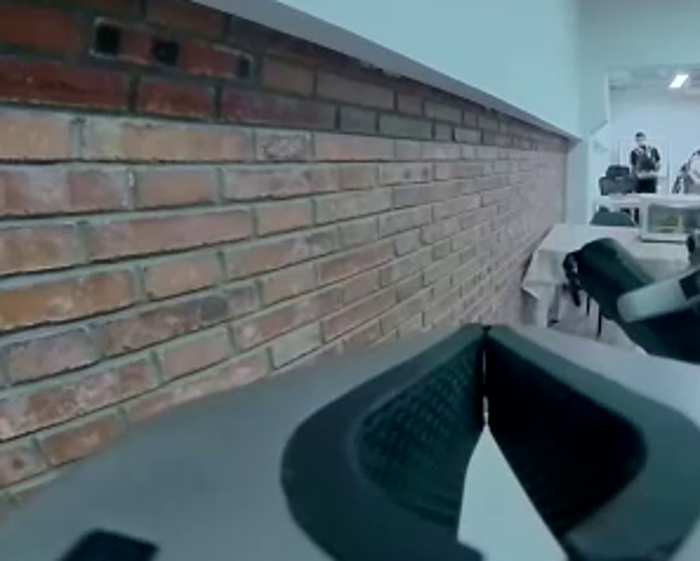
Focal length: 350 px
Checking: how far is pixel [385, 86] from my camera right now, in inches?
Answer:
28.3 inches.
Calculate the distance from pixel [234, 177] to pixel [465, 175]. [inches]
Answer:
31.6 inches.
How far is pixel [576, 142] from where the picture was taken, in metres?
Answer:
2.537 metres.
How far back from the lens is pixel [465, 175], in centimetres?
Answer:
109.4 centimetres.
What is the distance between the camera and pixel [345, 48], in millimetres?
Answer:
522 millimetres.
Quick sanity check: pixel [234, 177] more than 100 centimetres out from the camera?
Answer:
No.
